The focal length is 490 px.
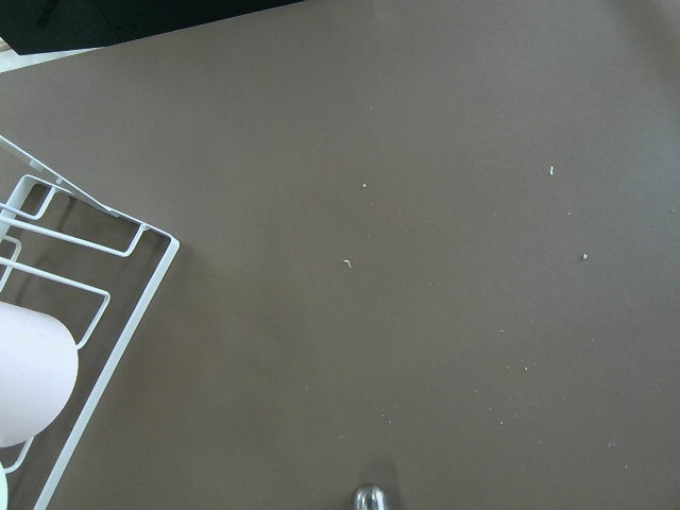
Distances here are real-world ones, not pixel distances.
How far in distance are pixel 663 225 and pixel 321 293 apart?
10.52 inches

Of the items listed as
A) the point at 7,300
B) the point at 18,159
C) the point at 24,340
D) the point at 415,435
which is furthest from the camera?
the point at 18,159

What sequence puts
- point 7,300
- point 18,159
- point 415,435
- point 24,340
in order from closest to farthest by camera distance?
point 24,340 < point 415,435 < point 7,300 < point 18,159

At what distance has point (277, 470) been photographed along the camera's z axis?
1.120 feet

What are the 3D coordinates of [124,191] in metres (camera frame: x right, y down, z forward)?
(-0.171, -0.052, 0.391)

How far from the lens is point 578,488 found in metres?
0.336

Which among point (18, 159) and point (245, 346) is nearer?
point (245, 346)

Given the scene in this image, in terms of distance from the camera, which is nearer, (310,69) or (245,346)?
(245,346)

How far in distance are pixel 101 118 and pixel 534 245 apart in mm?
361

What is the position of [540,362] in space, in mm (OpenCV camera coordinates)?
(144, 76, 355)

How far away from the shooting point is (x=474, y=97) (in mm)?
405

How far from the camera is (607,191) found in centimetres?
38.5

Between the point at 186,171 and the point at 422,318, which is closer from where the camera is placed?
the point at 422,318

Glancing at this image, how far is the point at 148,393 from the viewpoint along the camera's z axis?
0.355 metres

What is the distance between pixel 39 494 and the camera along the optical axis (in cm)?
33.8

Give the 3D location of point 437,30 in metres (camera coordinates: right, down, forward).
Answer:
(0.082, -0.194, 0.420)

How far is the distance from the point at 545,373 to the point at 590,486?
0.079 m

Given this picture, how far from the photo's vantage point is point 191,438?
1.139 feet

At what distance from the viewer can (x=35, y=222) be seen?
38.3cm

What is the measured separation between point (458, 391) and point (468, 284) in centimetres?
7.8

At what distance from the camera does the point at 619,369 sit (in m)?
0.354

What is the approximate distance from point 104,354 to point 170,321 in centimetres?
5.2

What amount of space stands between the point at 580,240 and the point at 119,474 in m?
0.375
